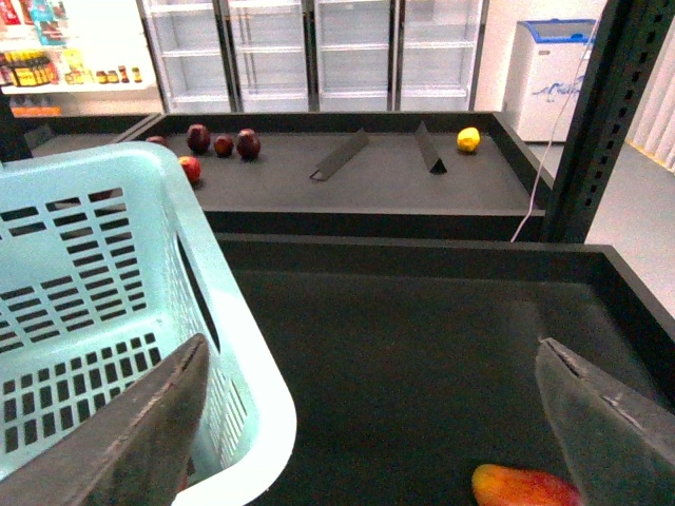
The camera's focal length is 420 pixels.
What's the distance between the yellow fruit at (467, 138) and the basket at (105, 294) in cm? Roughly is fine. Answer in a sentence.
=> The segment joining the yellow fruit at (467, 138) and the basket at (105, 294) has a length of 118 centimetres.
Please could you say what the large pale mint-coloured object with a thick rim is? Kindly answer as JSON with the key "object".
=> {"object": "plastic basket"}
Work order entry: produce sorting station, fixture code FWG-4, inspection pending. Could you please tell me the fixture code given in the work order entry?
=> The fixture code is FWG-4.
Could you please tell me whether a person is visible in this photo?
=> No, none is visible.
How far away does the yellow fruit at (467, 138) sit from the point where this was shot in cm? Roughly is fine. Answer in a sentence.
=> From where the picture was taken, the yellow fruit at (467, 138) is about 132 centimetres away.
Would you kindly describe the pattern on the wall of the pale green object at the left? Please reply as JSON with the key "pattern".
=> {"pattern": "rows of slot-shaped holes"}
